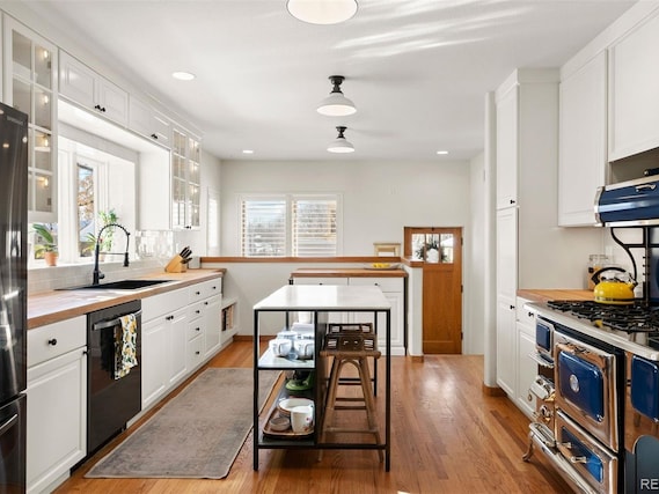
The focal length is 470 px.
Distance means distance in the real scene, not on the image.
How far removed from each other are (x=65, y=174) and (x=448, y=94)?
3.11m

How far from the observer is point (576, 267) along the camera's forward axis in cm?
327

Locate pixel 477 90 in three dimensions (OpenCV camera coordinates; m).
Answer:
(1.20, -1.26, 3.78)

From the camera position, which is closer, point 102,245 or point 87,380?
point 87,380

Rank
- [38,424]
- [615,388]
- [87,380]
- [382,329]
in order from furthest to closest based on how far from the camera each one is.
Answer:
[382,329]
[87,380]
[38,424]
[615,388]

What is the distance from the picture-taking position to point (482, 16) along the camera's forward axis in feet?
8.32

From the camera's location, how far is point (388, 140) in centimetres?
565

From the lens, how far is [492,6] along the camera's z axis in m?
2.42

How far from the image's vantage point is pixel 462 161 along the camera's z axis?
22.7ft

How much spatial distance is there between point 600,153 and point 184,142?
374 cm

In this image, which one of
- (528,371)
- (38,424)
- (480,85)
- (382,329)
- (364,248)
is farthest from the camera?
(364,248)

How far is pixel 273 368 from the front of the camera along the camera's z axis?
251cm

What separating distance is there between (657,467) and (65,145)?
161 inches

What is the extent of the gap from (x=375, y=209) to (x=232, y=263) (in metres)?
2.27

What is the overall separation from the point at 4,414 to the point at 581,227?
3398 millimetres

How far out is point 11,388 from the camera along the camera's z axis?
172cm

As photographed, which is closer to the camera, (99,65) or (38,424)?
(38,424)

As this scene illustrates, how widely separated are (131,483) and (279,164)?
5238 millimetres

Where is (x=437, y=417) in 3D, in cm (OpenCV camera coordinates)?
(76, 120, 330)

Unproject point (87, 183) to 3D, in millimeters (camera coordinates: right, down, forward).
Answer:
(-2047, -540, 4071)

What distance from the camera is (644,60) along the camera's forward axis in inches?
93.1

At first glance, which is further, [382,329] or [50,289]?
[382,329]

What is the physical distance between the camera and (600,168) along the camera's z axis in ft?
9.00
